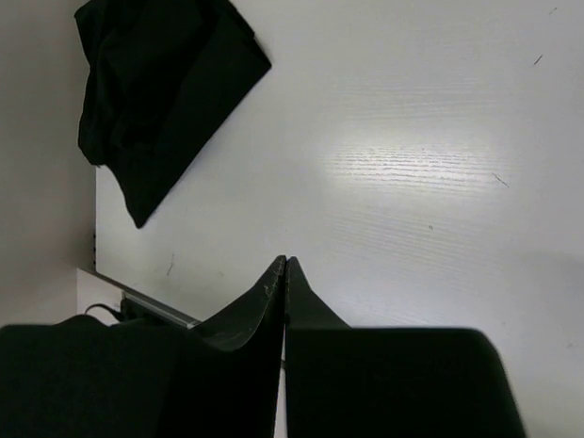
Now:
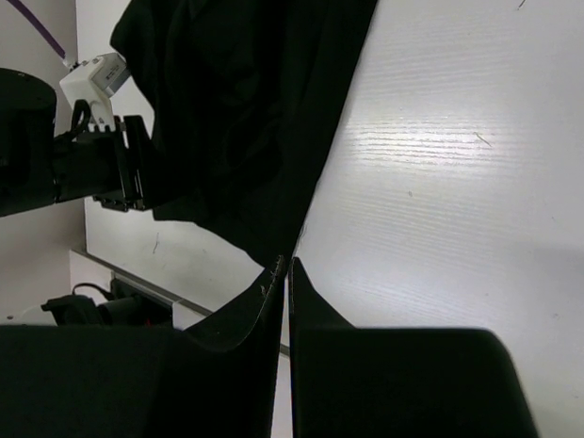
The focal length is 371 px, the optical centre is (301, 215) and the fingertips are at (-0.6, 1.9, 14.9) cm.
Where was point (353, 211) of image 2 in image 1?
[363, 233]
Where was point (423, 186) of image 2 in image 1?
[431, 210]
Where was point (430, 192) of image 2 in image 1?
[439, 216]
